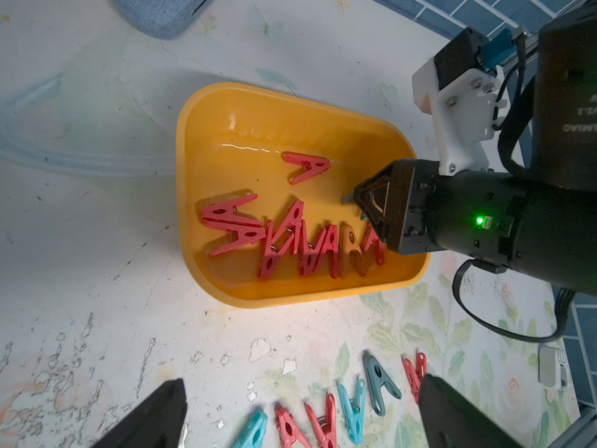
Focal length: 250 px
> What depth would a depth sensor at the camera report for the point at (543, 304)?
48.1 cm
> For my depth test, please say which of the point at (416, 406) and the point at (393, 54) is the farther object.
the point at (393, 54)
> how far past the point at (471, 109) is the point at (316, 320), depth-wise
9.1 cm
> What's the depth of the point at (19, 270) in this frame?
17.7 cm
